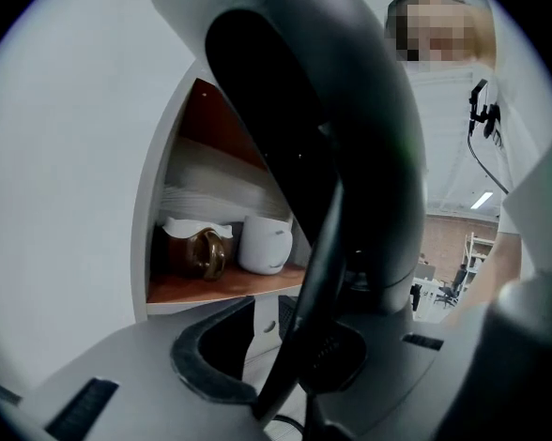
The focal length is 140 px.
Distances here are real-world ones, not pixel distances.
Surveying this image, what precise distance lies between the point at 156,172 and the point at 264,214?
0.259m

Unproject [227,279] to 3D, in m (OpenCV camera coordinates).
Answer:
(-0.067, 0.082, 0.182)

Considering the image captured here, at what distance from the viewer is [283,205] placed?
36.5cm

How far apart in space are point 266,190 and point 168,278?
261 mm

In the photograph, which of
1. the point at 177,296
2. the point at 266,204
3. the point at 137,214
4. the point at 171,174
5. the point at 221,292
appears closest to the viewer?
the point at 137,214

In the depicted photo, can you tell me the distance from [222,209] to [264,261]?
131 mm

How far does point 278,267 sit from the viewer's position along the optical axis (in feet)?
0.774

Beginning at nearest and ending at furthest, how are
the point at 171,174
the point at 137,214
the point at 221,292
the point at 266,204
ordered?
the point at 137,214 → the point at 221,292 → the point at 171,174 → the point at 266,204

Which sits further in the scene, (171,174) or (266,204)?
(266,204)

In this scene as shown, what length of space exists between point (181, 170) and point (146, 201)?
0.520 feet

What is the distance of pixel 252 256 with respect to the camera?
0.747 feet

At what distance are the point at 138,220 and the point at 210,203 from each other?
0.584ft

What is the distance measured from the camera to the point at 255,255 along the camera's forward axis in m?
0.226

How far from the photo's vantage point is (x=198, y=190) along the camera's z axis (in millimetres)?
234

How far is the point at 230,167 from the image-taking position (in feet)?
0.869

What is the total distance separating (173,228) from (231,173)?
0.167 m

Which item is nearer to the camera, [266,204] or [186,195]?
[186,195]

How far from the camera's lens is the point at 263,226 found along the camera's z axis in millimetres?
230

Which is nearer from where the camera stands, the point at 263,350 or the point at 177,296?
the point at 177,296

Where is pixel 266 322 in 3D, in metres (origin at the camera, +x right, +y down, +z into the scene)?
(-0.026, 0.299, 0.359)

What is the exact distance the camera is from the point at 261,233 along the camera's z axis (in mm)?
229

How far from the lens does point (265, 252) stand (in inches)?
8.86

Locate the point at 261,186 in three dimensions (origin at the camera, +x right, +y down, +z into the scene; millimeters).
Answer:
(-33, -79, 320)
